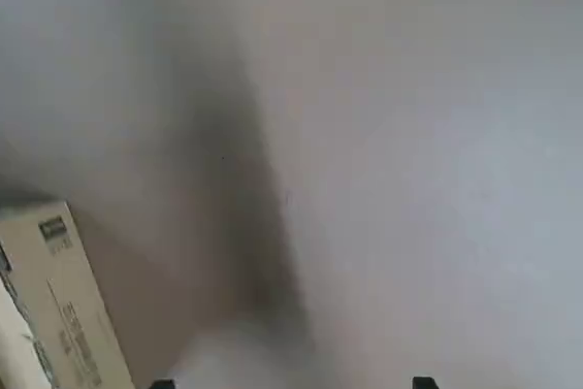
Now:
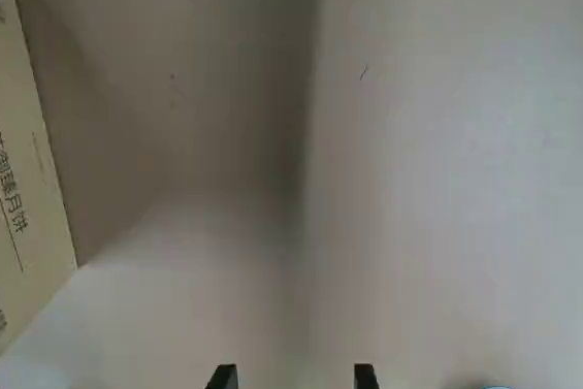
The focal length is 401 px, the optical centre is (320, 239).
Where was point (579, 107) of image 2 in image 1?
[453, 169]
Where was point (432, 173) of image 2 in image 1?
[367, 251]
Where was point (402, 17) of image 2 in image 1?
[297, 156]
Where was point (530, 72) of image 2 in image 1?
[404, 159]
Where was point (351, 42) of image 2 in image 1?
[269, 184]
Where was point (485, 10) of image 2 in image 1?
[351, 133]
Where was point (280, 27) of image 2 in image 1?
[218, 190]
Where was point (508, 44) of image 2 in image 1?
[378, 148]
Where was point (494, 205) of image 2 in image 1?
[427, 259]
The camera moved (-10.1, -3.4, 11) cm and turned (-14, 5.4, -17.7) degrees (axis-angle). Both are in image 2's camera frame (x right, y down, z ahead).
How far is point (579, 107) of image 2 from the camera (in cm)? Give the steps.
Match in image 1: (453, 169)
Lens distortion: small
Corrected for the turn = (453, 169) rotated by (14, -5.4, 17.7) degrees = (450, 108)
Disparity in x = 450 - 579 = -129 px
Pixels from centre = 450 - 320 = 130 px
Depth = (focal length * move right - pixels from centre * move ahead) / disparity = (401 * (-10.1) - 130 * 11) / (-129) = (-4050.1 - 1430) / (-129) = -5480.1 / (-129) = 42.5 cm
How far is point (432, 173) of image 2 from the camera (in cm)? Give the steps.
Match in image 1: (367, 251)
Lens distortion: small
Corrected for the turn = (367, 251) rotated by (14, -5.4, 17.7) degrees = (339, 162)
Disparity in x = 339 - 432 = -93 px
Pixels from centre = 339 - 320 = 19 px
Depth = (focal length * move right - pixels from centre * move ahead) / disparity = (401 * (-10.1) - 19 * 11) / (-93) = (-4050.1 - 209) / (-93) = -4259.1 / (-93) = 45.8 cm
